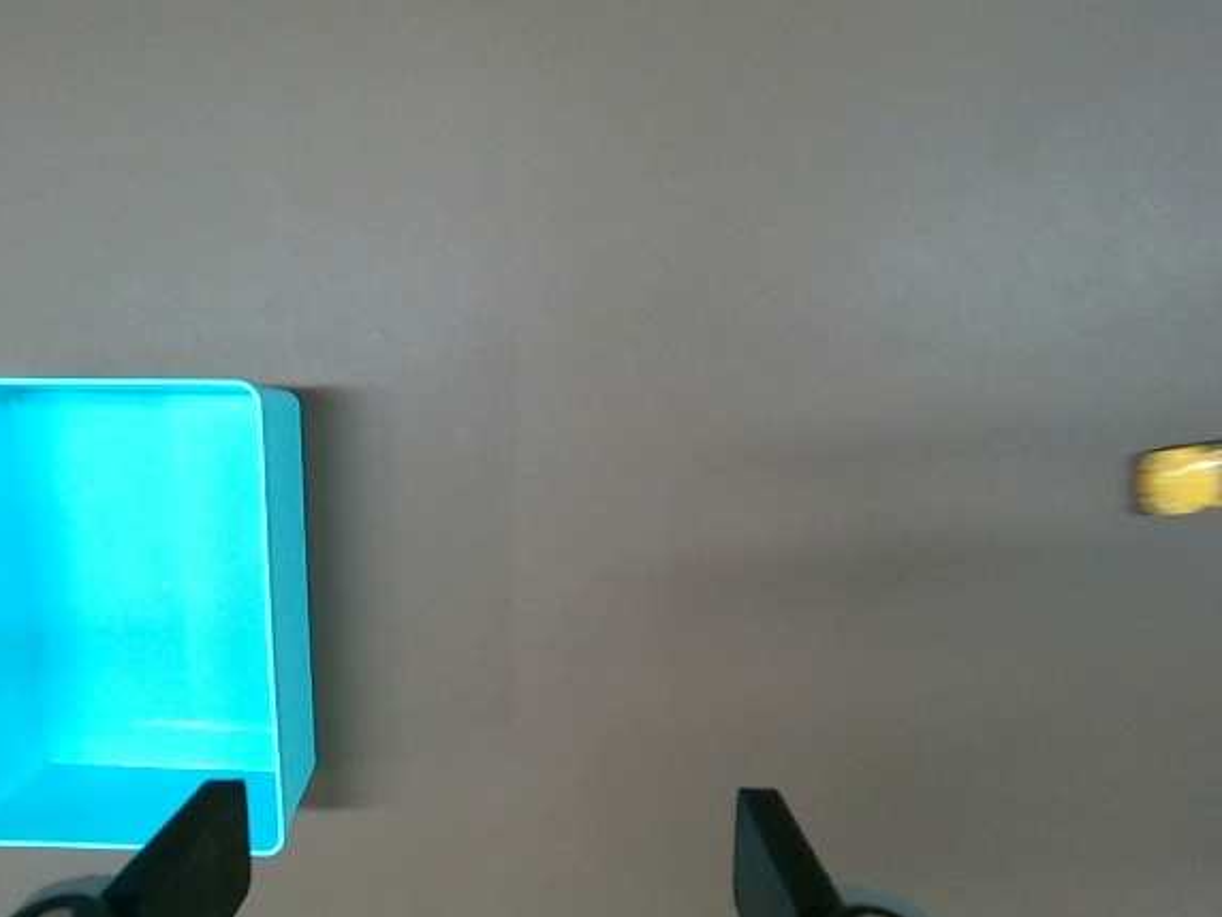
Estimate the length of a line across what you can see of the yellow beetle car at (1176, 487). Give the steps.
Actual size ≈ 5.1 cm
Edges: (1176, 445), (1176, 516)
Size in the image = 516 - 445 = 71 px
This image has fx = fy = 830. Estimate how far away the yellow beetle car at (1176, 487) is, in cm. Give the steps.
Depth = focal length · actual size / size in the image = 830 · 5.1 / 71 = 59.6 cm
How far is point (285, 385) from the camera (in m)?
0.603
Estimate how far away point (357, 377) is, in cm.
60.0
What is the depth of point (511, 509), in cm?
61.3
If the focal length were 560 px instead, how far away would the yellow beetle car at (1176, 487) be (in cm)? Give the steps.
Depth = focal length · actual size / size in the image = 560 · 5.1 / 71 = 40.2 cm
